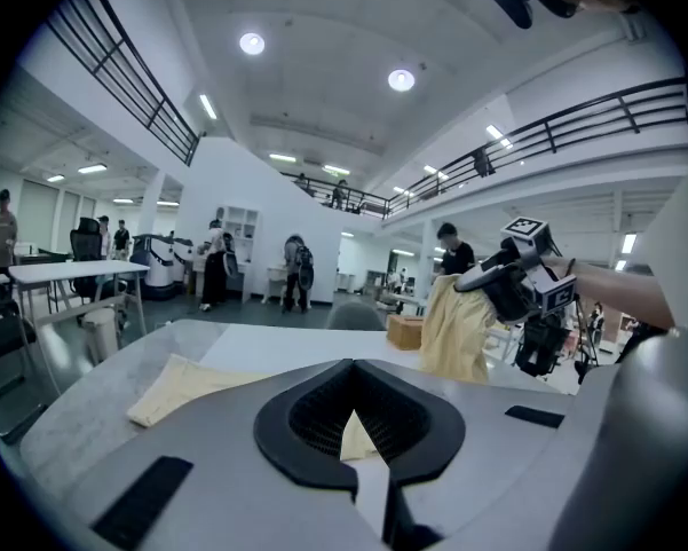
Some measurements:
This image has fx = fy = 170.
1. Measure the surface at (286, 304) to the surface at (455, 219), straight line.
12.9ft
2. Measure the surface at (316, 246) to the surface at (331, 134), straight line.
16.5ft
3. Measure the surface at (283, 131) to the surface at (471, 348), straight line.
27.4ft
